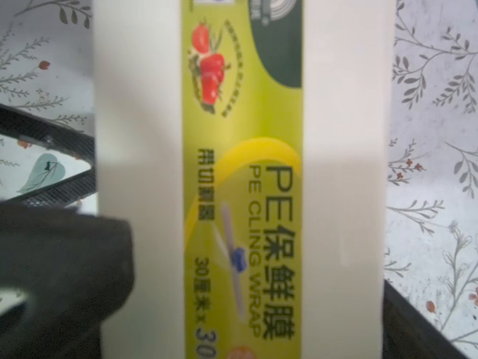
**How far from the tips of my gripper is the yellow-green label at <244, 171>? Report lengths in centimeters.**
Around 5.5 cm.

**Q: in the gripper frame, how should the end effector translate to align with the closed dispenser at <342, 126>? Report lengths in centimeters.**
Right 2.2 cm and up 6.4 cm.

